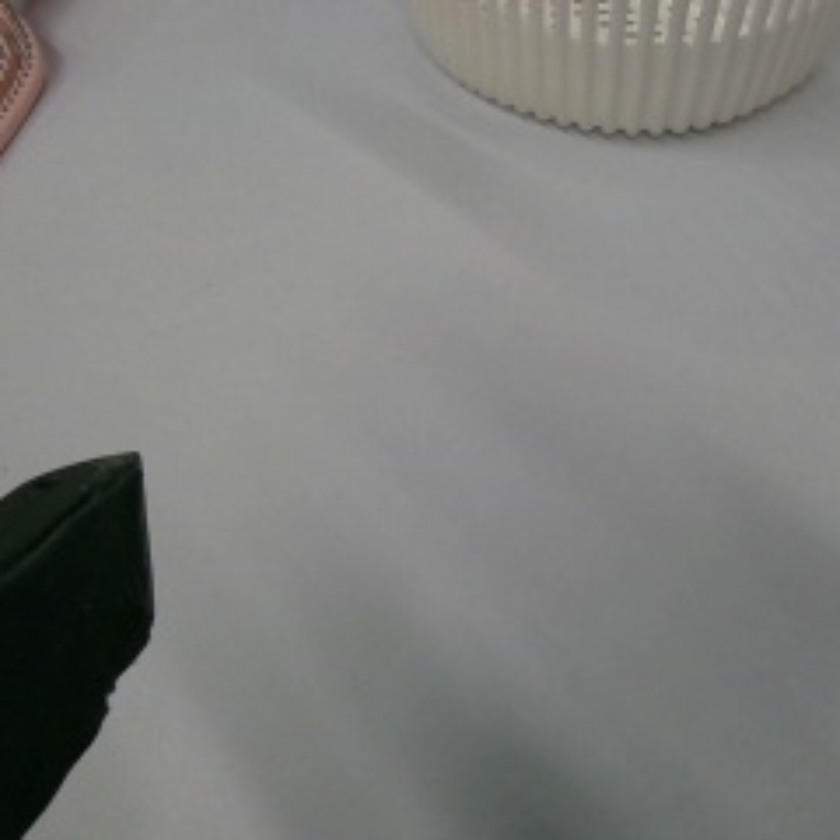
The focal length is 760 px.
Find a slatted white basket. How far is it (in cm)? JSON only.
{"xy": [607, 64], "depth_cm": 21.6}
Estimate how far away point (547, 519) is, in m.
0.168
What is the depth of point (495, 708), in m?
0.146
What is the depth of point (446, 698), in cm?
14.8
